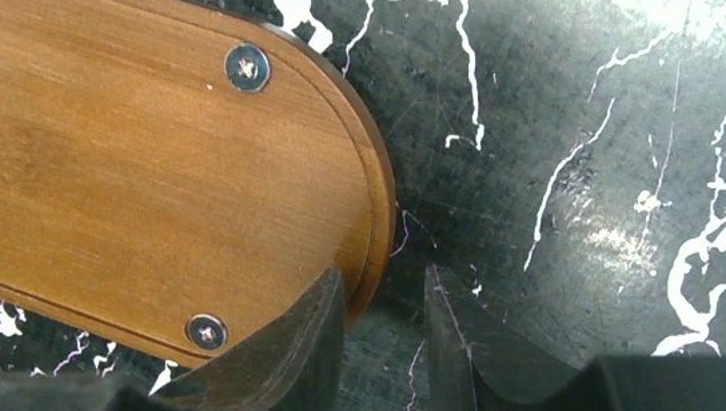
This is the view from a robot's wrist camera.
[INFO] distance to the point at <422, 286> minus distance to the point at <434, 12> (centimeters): 2.5
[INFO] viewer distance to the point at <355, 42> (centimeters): 16.0
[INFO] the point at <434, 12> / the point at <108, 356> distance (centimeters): 16.6
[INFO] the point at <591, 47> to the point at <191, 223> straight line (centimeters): 11.6
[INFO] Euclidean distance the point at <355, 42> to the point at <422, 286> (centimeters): 7.5
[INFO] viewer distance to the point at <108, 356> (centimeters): 21.5
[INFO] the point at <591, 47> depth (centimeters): 14.7
